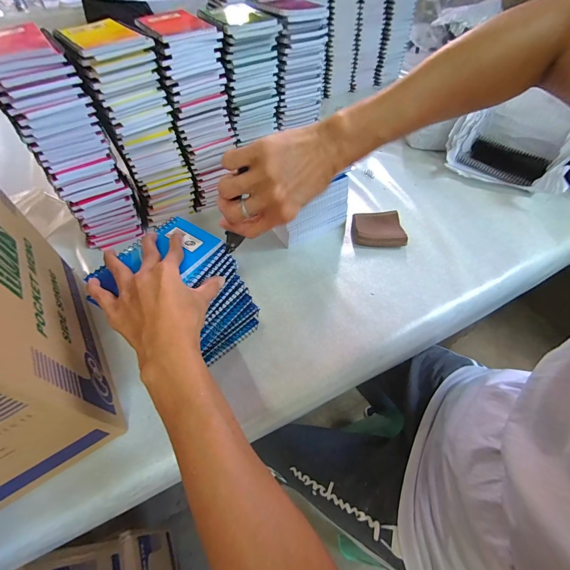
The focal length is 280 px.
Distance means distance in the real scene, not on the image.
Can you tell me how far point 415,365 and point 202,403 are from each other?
0.470 metres

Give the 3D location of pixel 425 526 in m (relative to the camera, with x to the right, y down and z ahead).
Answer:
(0.185, 0.316, 0.373)

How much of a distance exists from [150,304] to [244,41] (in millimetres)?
434

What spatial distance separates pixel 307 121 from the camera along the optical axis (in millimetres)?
596

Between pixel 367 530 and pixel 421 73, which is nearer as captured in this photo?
pixel 421 73

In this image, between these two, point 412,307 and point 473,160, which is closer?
point 412,307

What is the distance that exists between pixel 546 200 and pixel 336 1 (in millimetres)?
731

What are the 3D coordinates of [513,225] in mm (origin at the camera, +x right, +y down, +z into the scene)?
(440, -114, 547)

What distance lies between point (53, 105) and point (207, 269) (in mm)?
308

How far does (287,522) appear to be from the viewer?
19.0cm

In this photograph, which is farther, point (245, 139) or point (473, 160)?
point (473, 160)

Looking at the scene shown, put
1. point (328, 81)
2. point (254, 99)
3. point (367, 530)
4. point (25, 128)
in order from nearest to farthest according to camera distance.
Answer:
point (25, 128) → point (367, 530) → point (254, 99) → point (328, 81)

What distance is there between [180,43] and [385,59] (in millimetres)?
820

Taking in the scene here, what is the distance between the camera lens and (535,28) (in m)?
0.239

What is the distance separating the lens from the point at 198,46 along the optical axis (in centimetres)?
40.6

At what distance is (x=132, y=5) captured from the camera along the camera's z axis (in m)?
1.817

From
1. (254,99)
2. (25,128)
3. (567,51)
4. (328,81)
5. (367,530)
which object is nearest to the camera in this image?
(567,51)

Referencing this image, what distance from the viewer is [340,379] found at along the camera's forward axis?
1.272 feet

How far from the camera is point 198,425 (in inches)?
7.96

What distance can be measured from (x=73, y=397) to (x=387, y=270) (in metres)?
0.453

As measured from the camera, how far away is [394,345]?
0.413m

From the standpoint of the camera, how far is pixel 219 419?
8.15 inches

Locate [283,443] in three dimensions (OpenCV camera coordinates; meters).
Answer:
(-0.002, 0.312, 0.562)
